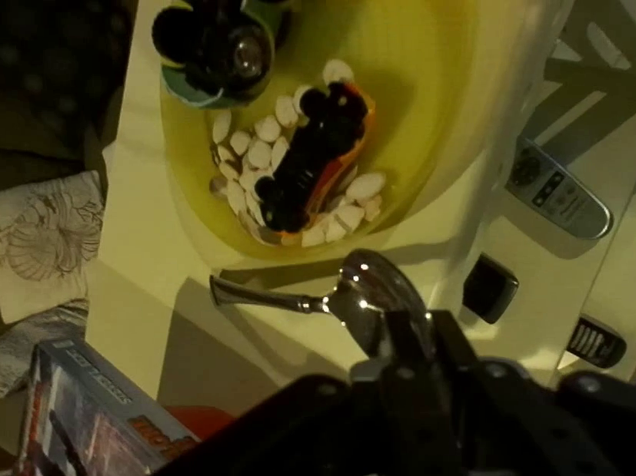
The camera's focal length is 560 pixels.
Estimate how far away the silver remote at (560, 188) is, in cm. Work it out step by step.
Real size ≈ 4.4 cm
Opposite edges: (540, 214), (572, 175)
Size in the image = sqrt((572 - 540)^2 + (214 - 175)^2) = 50 px
Depth = focal length * real size / size in the image = 560 * 4.4 / 50 = 49.3 cm
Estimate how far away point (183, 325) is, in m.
0.35
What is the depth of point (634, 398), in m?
0.11
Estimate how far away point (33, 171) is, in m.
1.84
